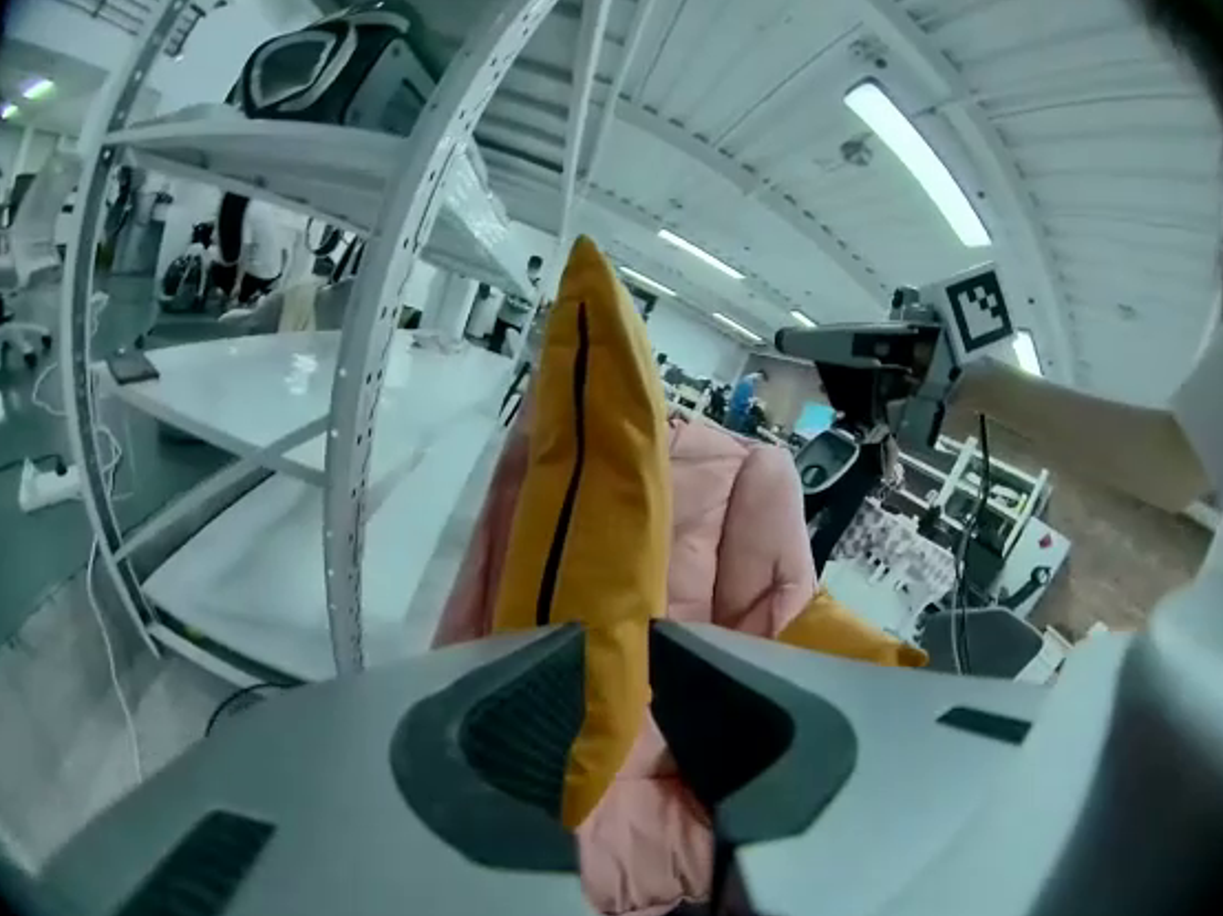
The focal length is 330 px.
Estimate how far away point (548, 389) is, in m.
0.272
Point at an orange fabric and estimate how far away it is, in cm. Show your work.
Location: (588, 546)
Edge pixels: (512, 521), (666, 546)
Apparent size = √((666 − 512)² + (546 − 521)²) = 156 px
Actual size ≈ 12.3 cm
Distance from the camera = focal length × actual size ÷ apparent size = 330 × 12.3 ÷ 156 = 26.0 cm
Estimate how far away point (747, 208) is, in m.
2.833
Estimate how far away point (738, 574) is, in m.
0.631
